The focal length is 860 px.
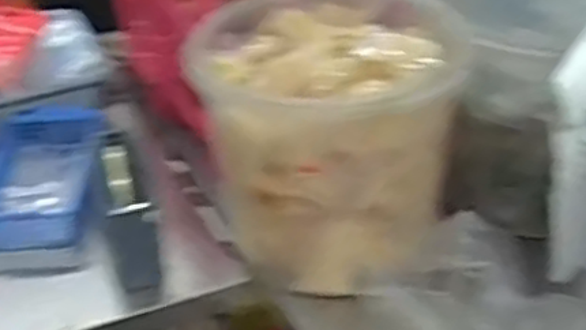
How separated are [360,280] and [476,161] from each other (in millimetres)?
216

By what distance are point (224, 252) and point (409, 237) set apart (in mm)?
293

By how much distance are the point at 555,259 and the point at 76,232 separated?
0.530 m

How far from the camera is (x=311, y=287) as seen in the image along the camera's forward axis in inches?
36.77

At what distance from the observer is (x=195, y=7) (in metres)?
1.067

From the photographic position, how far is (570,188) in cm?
82.3

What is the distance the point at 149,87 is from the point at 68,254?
1.122 ft

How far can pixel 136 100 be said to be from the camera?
128.1 cm

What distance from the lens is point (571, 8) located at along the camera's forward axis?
3.879 feet

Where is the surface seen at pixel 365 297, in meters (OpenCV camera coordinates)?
(0.078, 0.143, 0.925)

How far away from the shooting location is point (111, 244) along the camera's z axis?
38.53 inches

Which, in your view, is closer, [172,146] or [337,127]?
[337,127]

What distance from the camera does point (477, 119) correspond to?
0.941 meters

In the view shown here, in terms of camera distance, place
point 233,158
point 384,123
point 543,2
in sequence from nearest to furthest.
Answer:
point 384,123 < point 233,158 < point 543,2

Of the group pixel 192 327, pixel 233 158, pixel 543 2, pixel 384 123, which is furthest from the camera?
pixel 543 2

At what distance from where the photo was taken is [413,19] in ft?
3.214

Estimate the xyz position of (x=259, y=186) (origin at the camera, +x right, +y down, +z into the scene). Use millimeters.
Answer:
(-35, 22, 894)

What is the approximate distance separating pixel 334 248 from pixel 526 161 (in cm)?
25.2

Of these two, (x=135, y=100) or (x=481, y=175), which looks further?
(x=135, y=100)

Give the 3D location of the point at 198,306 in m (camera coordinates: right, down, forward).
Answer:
(-0.109, 0.162, 0.979)

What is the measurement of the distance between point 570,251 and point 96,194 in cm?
51.5

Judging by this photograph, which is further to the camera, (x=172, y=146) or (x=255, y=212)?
(x=172, y=146)

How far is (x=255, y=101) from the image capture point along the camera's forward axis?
82.9 centimetres
